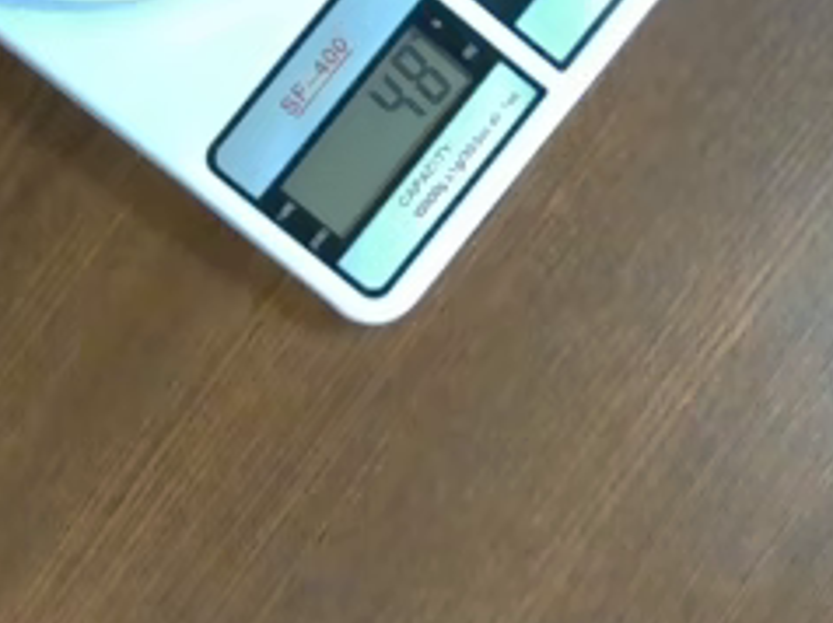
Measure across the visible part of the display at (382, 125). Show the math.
Real size ≈ 5.1 cm
Edges: (311, 212), (442, 53)
Apparent size = √((442 - 311)² + (212 - 53)²) = 206 px
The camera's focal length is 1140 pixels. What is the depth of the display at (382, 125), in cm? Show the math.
Depth = focal length × real size / apparent size = 1140 × 5.1 / 206 = 28.2 cm
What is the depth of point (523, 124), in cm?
28.1
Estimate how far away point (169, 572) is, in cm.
29.5
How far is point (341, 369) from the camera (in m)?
0.296
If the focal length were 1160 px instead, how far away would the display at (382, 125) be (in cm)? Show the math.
Depth = focal length × real size / apparent size = 1160 × 5.1 / 206 = 28.7 cm
